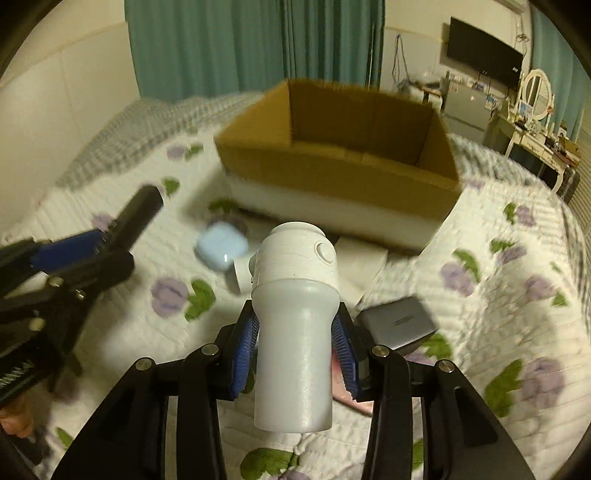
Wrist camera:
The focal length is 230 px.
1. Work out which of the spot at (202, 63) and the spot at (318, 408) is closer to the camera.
the spot at (318, 408)
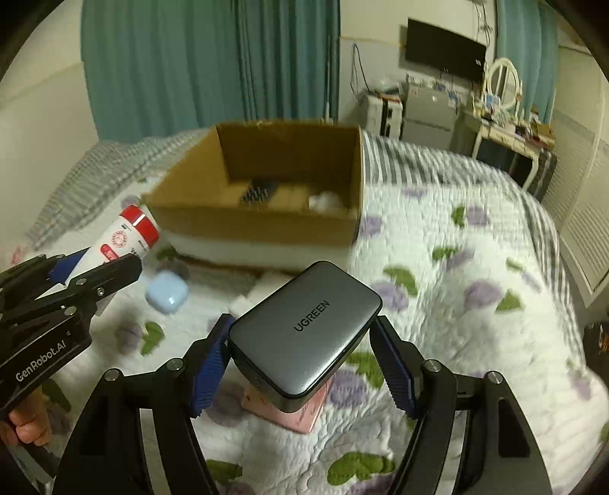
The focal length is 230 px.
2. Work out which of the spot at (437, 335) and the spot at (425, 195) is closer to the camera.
the spot at (437, 335)
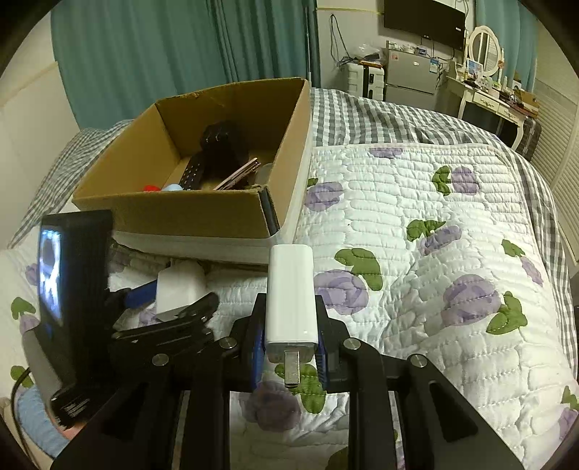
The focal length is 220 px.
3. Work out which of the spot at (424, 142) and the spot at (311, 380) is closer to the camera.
the spot at (311, 380)
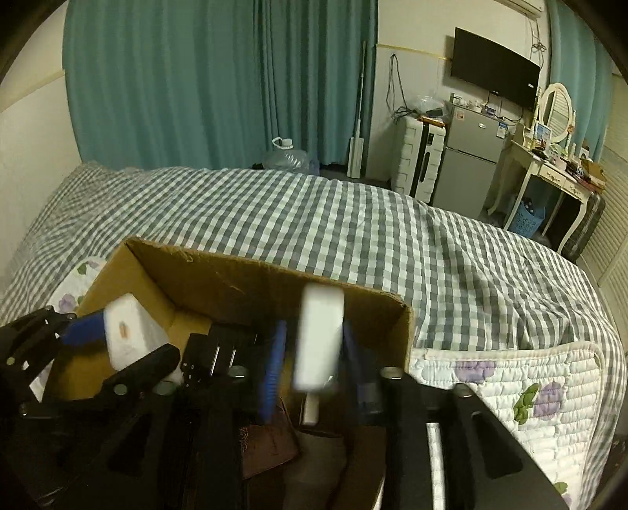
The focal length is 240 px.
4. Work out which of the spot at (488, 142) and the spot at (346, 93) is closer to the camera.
the spot at (488, 142)
